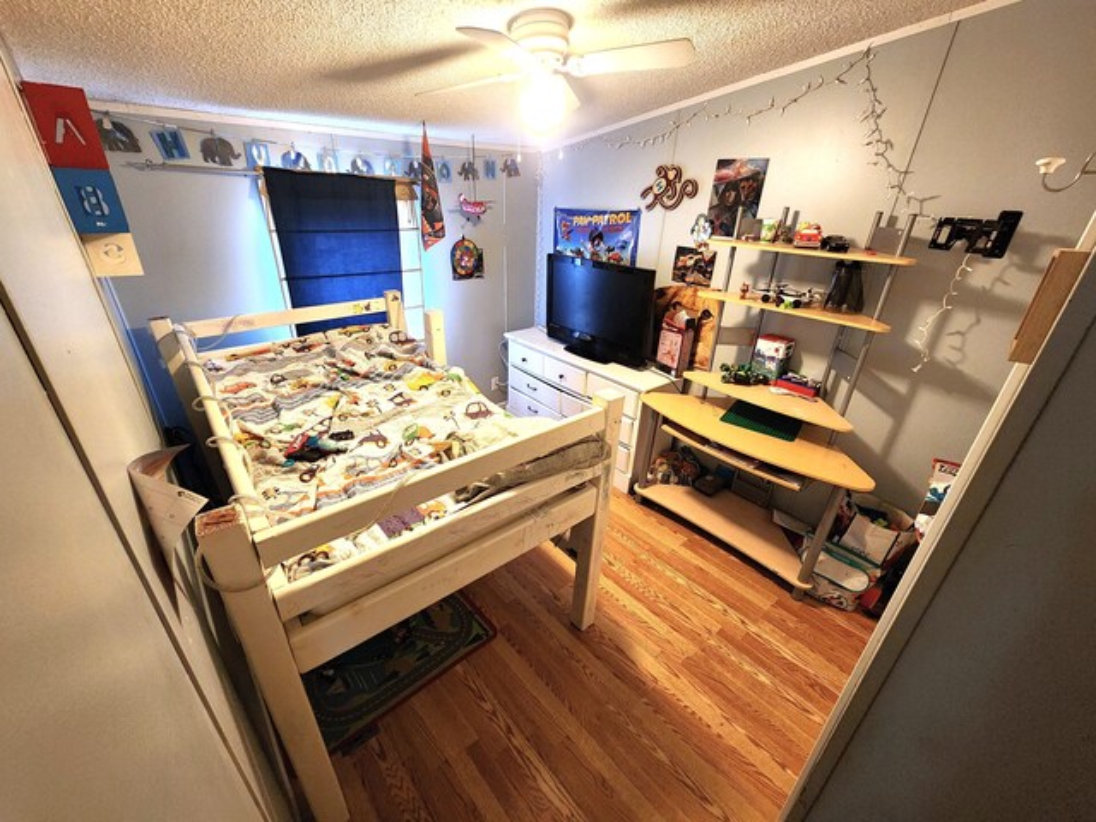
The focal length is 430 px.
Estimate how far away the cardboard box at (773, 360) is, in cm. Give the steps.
Edges: (771, 334), (771, 380)
True span: about 24.6 cm
Apparent span = 380 - 334 = 46 px
Distance from the camera = focal length * true span / apparent span = 430 * 24.6 / 46 = 230.0 cm
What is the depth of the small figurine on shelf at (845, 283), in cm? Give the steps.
Edges: (843, 260), (843, 312)
True span: about 23.7 cm
Apparent span = 312 - 260 = 52 px
Distance from the camera = focal length * true span / apparent span = 430 * 23.7 / 52 = 196.0 cm
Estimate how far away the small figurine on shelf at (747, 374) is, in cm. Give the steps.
Edges: (720, 376), (768, 377)
True span: about 25.8 cm
Apparent span = sqrt((768 - 720)^2 + (377 - 376)^2) = 48 px
Distance from the camera = focal length * true span / apparent span = 430 * 25.8 / 48 = 231.1 cm
